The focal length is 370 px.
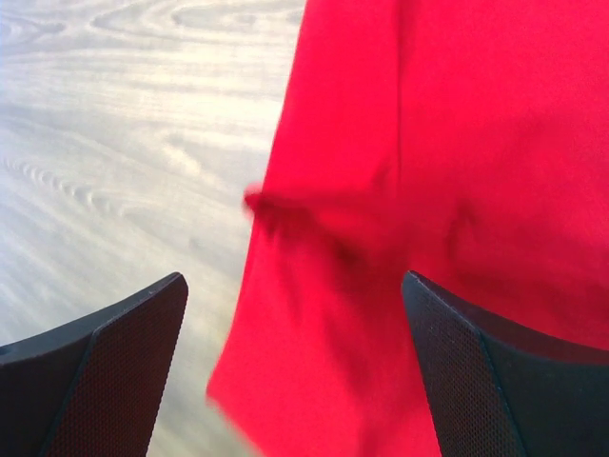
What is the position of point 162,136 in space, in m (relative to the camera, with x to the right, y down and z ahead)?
(-0.119, -0.077, 0.306)

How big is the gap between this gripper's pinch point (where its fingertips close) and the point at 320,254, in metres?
0.08

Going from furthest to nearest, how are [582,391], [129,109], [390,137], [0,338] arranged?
[0,338], [129,109], [390,137], [582,391]

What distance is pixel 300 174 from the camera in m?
0.23

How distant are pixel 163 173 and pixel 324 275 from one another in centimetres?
17.4

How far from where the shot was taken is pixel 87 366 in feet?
0.27

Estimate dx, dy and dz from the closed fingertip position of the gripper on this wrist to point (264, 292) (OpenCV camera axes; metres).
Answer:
(-0.021, 0.020, 0.087)

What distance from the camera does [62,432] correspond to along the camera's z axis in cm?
7.5

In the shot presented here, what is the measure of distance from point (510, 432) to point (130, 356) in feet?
0.31

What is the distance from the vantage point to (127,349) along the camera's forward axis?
0.10 m

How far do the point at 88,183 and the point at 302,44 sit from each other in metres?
0.27

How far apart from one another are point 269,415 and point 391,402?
0.269ft

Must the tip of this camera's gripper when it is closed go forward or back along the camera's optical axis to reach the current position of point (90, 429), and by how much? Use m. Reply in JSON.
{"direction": "back", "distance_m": 0.064}

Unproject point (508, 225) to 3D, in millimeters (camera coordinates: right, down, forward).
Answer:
(93, -2, 171)

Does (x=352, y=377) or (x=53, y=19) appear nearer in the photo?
(x=352, y=377)

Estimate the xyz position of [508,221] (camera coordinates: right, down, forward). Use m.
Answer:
(0.093, -0.004, 0.171)

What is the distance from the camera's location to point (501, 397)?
7.3 centimetres

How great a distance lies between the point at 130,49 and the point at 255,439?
1.072 ft

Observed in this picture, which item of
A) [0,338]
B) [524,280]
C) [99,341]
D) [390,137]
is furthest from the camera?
[0,338]

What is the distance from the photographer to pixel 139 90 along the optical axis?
0.32m

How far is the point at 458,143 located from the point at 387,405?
13.8cm

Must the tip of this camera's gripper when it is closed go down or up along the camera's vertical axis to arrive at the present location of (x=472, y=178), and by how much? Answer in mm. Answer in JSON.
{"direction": "up", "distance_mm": 45}

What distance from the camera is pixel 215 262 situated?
0.929 ft

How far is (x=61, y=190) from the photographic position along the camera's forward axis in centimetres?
40.7

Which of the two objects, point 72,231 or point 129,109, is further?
point 72,231

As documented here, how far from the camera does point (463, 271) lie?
18.3cm

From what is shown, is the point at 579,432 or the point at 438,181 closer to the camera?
the point at 579,432
